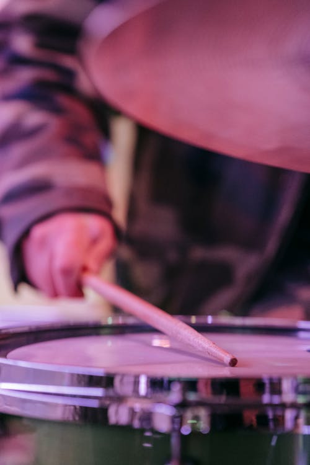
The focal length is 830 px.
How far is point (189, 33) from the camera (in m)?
0.831
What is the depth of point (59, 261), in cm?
113.1
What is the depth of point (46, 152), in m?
1.309
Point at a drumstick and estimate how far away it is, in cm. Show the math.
Position in the image: (157, 318)
Endpoints: (82, 276), (236, 364)
Size in pixels = √((236 - 82)² + (364 - 276)²) = 177 px
Actual size ≈ 19.0 cm
Distance from the camera = focal length × actual size / size in pixels = 830 × 19.0 / 177 = 89.1 cm
